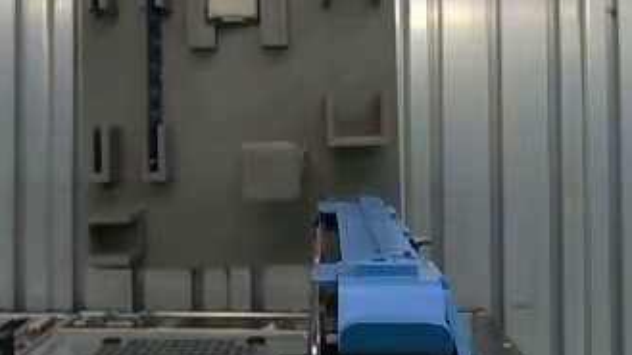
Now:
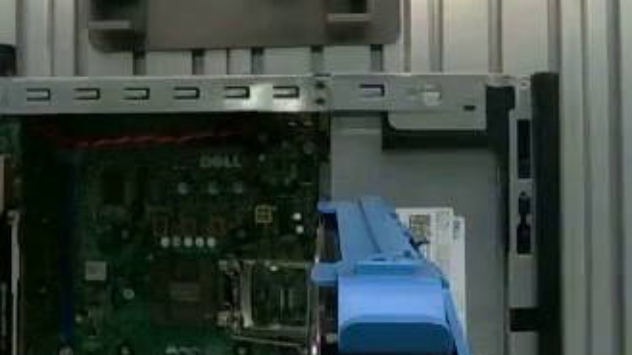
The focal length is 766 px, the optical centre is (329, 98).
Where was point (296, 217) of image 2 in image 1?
out of view
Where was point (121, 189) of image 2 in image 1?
out of view
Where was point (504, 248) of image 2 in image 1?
out of view
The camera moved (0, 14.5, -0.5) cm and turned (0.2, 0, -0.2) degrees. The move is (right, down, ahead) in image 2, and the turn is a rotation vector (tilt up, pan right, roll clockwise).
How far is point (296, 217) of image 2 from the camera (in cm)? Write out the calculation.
Match in image 1: out of view, so can't triangulate
Depth ≈ 48.0 cm
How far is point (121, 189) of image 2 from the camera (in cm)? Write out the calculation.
Match in image 1: out of view, so can't triangulate
Depth ≈ 49.1 cm
